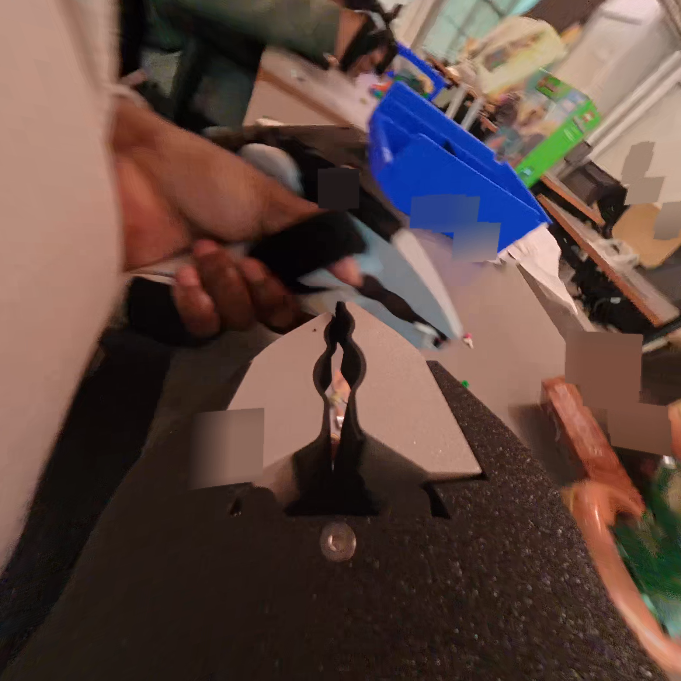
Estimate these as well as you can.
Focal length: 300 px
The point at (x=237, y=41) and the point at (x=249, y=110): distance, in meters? Straight line: 0.368 m.
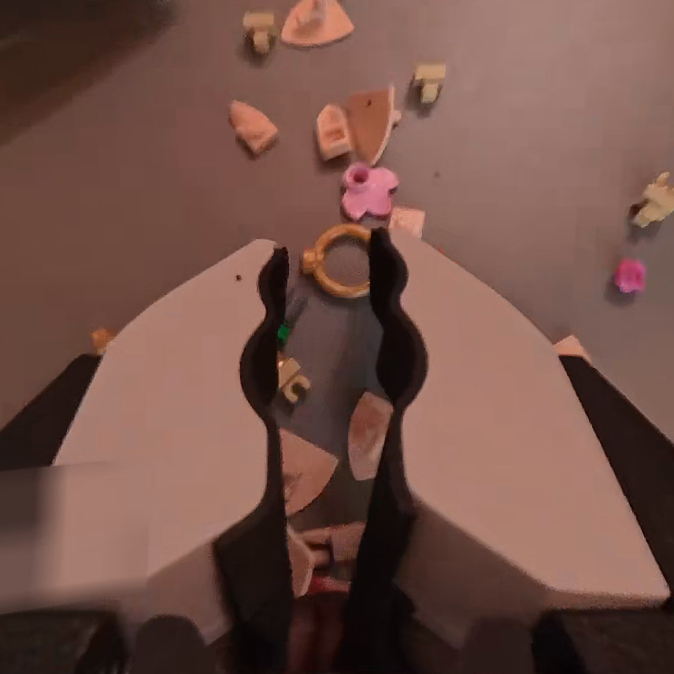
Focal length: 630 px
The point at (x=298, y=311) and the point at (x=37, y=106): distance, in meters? Straight line: 0.092 m.
